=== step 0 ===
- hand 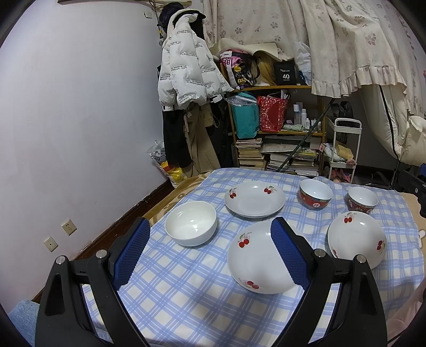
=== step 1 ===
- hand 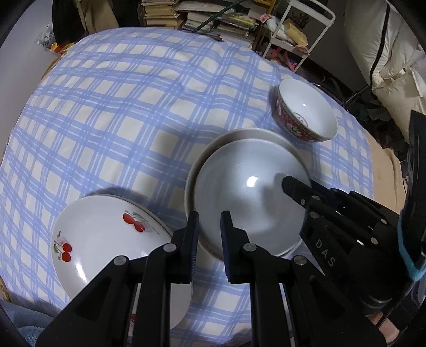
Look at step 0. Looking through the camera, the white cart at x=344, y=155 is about 75.6cm away.
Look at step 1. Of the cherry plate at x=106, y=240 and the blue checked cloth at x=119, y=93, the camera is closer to the cherry plate.
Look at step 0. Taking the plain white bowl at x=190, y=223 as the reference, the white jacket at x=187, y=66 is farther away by 34.3cm.
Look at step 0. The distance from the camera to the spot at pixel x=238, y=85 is 102.1cm.
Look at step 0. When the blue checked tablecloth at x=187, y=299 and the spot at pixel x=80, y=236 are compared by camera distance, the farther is the spot at pixel x=80, y=236.
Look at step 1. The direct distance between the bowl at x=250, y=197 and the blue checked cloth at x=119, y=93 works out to 23.3cm.
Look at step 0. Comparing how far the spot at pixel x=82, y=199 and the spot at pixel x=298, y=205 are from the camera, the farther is the spot at pixel x=82, y=199.
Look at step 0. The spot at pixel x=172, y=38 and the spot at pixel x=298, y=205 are 114.4cm apart.
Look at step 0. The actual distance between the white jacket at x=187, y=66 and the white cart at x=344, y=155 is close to 107.3cm.
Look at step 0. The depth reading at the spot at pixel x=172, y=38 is 77.6cm.
